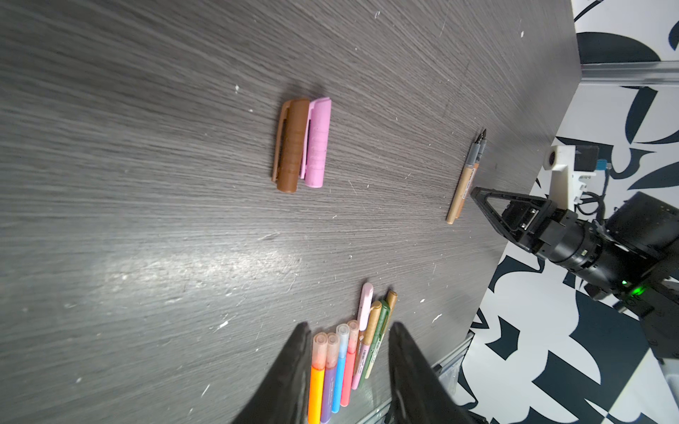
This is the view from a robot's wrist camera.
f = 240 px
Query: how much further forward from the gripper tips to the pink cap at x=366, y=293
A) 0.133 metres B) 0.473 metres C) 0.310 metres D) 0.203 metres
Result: A) 0.133 metres
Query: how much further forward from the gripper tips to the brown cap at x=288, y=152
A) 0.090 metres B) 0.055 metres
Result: A) 0.090 metres
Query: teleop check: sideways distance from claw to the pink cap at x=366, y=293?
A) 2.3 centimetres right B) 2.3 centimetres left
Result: A) 2.3 centimetres right
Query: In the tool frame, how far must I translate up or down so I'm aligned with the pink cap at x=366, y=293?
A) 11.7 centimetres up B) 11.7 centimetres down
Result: B) 11.7 centimetres down
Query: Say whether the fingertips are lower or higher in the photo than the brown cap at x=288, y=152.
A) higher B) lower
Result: B) lower
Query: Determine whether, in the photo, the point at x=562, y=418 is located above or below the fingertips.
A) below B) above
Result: A) below
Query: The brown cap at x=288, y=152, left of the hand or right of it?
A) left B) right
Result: A) left
